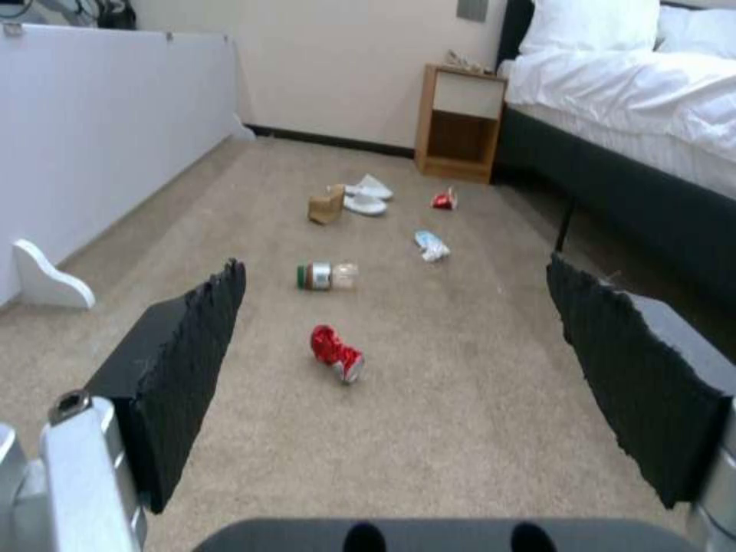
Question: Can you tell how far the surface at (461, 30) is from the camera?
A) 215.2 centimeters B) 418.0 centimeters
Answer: A)

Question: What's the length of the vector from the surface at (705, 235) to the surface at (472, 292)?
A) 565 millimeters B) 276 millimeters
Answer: A)

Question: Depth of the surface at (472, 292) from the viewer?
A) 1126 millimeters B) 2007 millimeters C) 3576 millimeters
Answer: A)

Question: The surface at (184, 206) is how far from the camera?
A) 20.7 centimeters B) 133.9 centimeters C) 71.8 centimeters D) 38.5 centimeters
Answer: B)

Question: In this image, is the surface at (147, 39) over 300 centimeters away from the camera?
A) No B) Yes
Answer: A)

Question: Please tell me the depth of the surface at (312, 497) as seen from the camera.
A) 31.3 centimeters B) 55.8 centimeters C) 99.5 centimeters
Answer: B)

